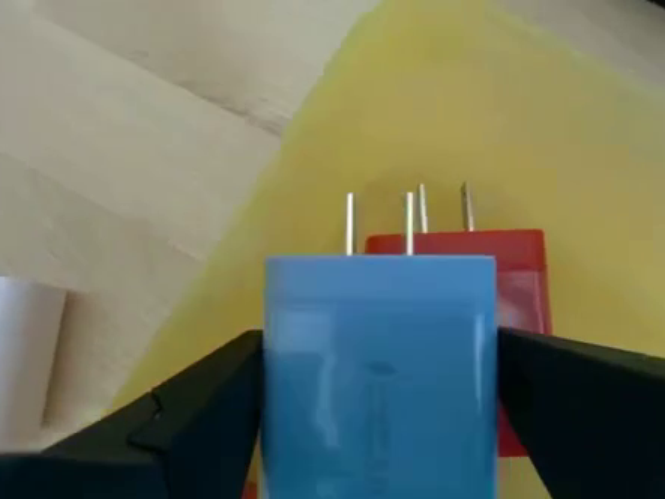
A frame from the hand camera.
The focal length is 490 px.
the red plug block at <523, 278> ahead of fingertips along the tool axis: 1.1 cm
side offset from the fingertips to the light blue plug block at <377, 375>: left 0.3 cm
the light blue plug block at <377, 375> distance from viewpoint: 8.9 cm
